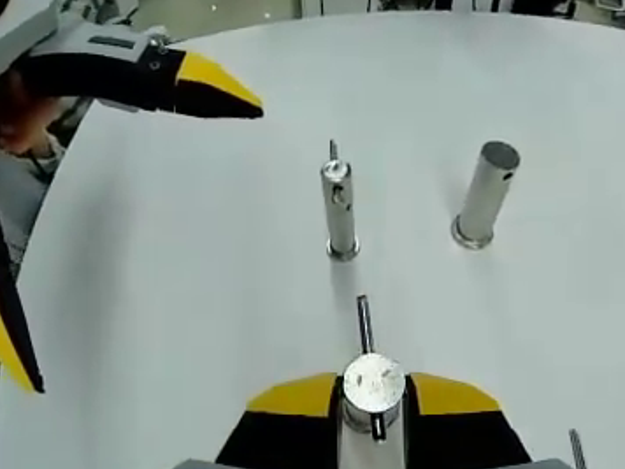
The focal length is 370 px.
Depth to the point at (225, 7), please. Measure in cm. 230.8 centimetres
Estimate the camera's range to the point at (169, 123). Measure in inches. 11.9 inches
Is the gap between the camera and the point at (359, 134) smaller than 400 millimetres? yep
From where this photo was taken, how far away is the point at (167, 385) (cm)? 17.6 centimetres
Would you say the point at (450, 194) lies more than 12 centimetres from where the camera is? yep
